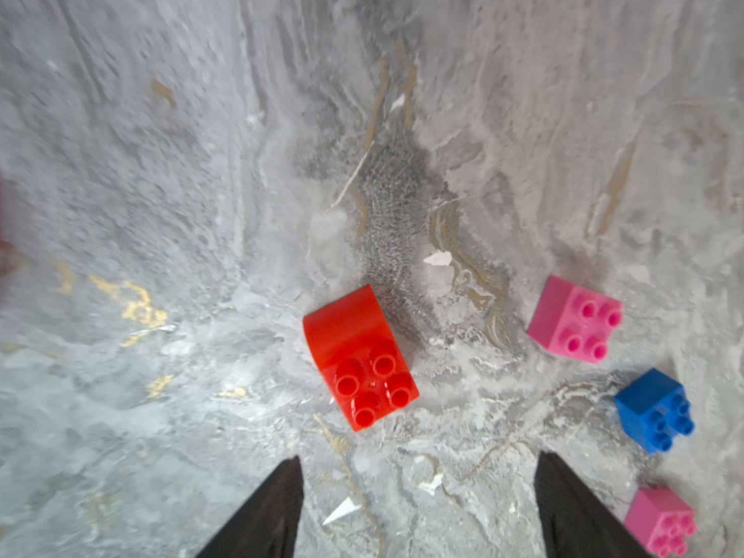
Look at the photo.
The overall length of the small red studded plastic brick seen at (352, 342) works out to 4.8 cm.
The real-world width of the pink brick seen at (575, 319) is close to 3.6 cm.
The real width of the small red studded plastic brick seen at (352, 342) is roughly 3.0 cm.
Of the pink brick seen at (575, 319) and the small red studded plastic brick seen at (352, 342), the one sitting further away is the pink brick.
